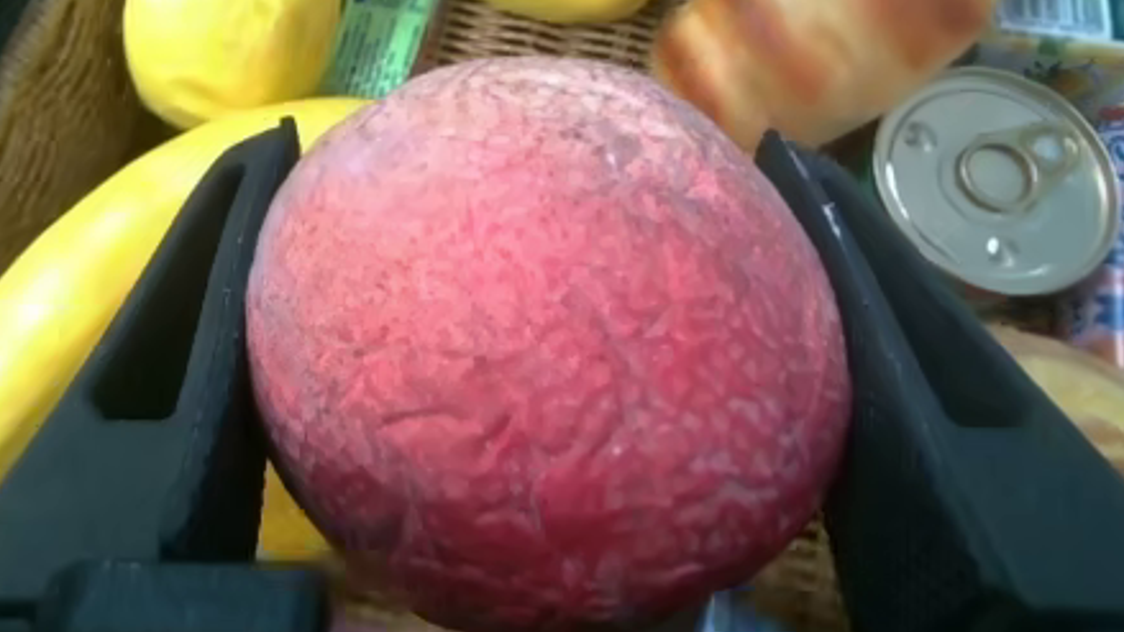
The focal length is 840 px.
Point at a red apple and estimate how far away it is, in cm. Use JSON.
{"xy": [544, 321], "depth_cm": 7.8}
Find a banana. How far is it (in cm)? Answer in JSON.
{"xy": [8, 382], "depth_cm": 18.3}
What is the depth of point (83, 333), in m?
0.190
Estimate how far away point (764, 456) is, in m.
0.080
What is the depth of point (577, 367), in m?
0.077
